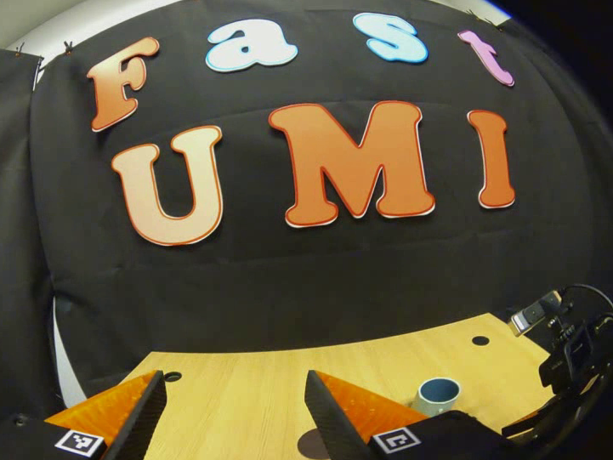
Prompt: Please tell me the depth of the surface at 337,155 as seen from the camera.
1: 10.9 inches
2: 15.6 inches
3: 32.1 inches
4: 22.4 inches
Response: 4

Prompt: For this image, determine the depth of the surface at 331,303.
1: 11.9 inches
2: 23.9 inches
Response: 2

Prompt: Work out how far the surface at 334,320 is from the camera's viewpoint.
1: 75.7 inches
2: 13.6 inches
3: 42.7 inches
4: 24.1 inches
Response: 4

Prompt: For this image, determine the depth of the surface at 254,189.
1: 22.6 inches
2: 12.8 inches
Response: 1

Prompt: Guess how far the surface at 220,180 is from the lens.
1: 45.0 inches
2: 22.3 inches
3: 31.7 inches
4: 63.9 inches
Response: 2

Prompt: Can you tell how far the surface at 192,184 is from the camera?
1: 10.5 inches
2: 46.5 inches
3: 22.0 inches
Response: 3

